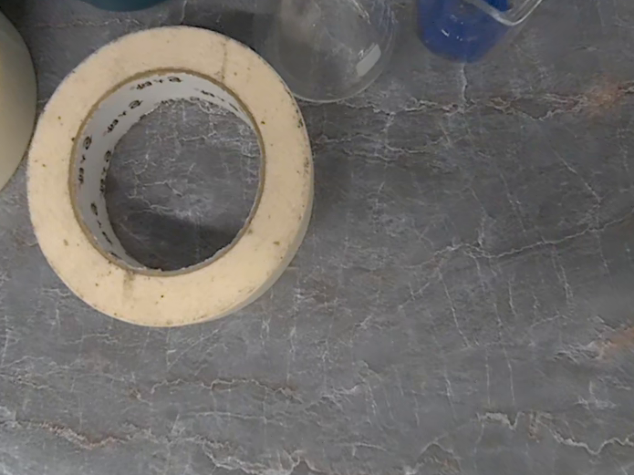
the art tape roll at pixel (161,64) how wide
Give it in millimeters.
Probably around 118 millimetres.

